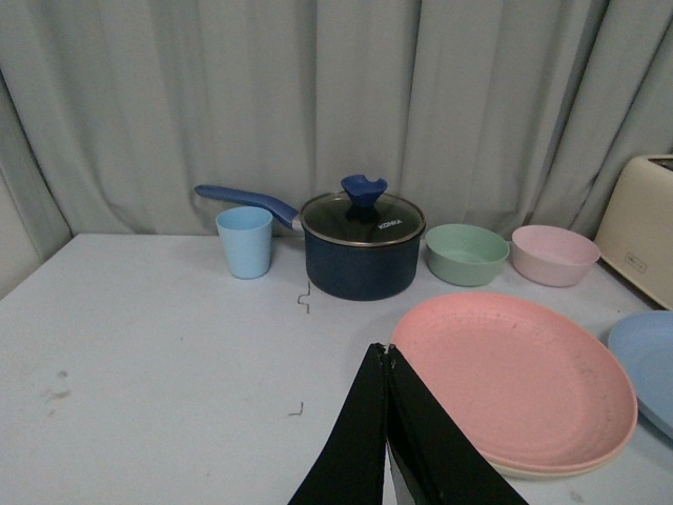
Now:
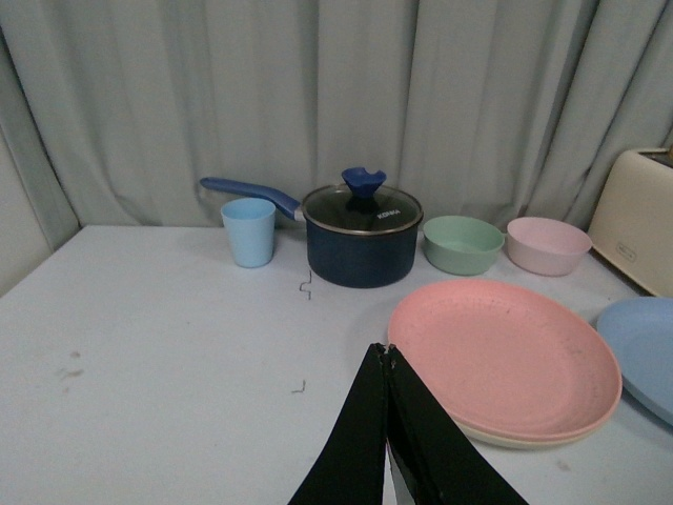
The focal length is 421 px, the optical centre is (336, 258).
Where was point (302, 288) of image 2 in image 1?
[300, 301]
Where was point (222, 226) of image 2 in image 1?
[218, 235]
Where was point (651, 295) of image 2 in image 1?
[663, 308]
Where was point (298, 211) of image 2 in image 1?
[296, 221]
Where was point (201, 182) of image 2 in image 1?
[196, 190]
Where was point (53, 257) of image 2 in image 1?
[42, 267]
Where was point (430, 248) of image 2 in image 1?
[433, 258]
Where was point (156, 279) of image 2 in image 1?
[148, 291]
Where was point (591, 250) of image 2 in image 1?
[599, 260]
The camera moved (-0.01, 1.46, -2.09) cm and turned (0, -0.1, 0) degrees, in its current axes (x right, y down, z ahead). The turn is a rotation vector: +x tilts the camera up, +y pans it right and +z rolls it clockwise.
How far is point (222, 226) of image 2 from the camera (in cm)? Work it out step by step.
Same point in image 1: (218, 235)
Lens distortion: small
Corrected for the turn = (218, 235) rotated by (0, 0.1, 0) degrees = (219, 235)
Parallax in y = 235 - 226 = 9 px, too small to triangulate
Depth: about 72.1 cm
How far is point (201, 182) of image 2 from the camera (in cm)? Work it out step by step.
Same point in image 1: (196, 190)
Lens distortion: small
Corrected for the turn = (196, 190) rotated by (0, 0.1, 0) degrees = (197, 190)
Parallax in y = 190 - 182 = 8 px, too small to triangulate
Depth: about 65.2 cm
